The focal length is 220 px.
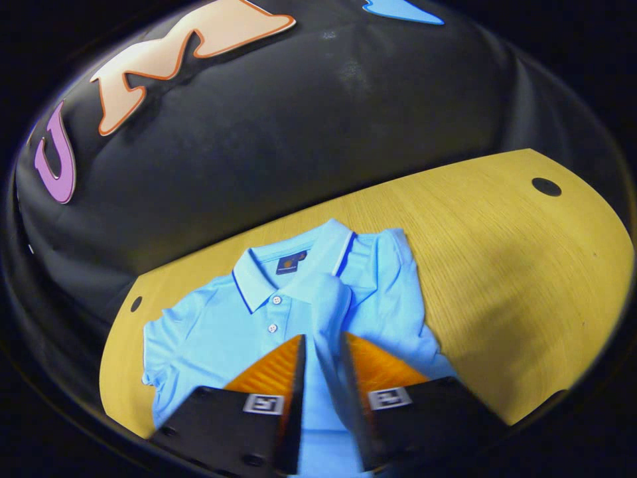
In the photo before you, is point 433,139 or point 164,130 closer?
point 164,130

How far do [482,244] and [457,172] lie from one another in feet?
0.572

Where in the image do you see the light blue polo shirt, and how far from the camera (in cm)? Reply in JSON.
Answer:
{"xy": [212, 332], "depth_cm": 20.6}

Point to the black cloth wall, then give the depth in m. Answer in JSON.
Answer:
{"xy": [292, 133], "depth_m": 0.252}

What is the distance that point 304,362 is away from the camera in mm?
105

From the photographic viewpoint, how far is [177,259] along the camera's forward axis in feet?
1.294

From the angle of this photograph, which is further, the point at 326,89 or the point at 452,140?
the point at 452,140

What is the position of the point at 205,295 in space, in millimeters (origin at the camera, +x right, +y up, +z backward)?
(-163, -91, -265)

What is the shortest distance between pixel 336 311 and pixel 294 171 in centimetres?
22.7

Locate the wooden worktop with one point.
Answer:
(511,265)

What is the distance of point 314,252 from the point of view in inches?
9.84

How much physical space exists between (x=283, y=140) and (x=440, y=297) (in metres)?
0.279

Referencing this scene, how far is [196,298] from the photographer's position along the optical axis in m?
0.266

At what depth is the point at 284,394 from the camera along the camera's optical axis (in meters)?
0.068

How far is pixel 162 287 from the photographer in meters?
0.330

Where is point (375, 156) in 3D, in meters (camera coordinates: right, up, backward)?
(0.084, 0.140, -0.286)

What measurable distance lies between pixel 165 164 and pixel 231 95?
0.158 meters

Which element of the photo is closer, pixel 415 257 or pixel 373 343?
pixel 373 343

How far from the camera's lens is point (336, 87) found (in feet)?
0.688

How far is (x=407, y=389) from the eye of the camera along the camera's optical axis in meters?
0.060
